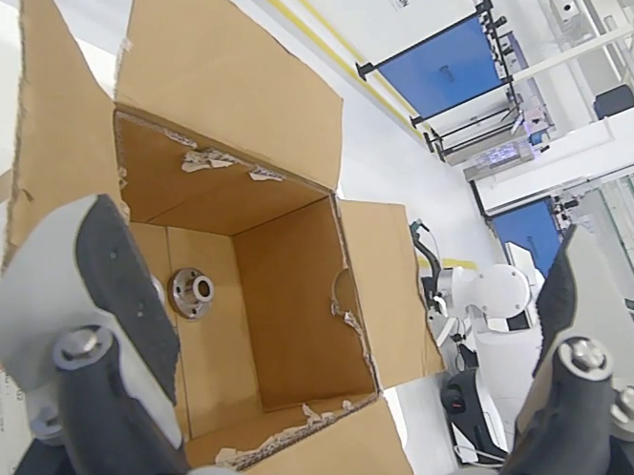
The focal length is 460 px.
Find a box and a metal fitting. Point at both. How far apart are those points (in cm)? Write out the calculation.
Box: pixel (295, 314), depth ≈ 54.6 cm
Metal fitting: pixel (191, 291), depth ≈ 49.8 cm
Offset across the image ≈ 11.5 cm
Depth offset = 54.6 - 49.8 = 4.8 cm
Distance = sqrt(offset across the image^2 + depth offset^2) = sqrt(11.5^2 + 4.8^2) = 12.5 cm
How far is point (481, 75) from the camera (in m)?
4.152
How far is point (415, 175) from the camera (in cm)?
429.2
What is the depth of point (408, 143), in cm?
448.7
